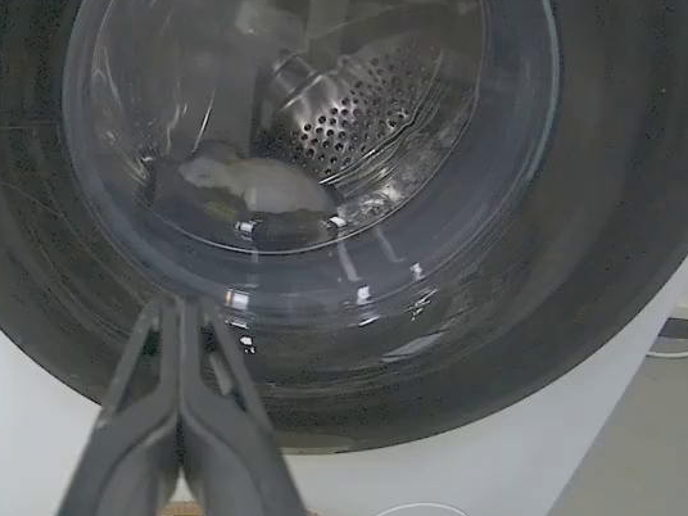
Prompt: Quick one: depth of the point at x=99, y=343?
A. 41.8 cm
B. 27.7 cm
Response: A.

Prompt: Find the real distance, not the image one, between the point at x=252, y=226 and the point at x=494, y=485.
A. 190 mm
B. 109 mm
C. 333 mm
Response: C.

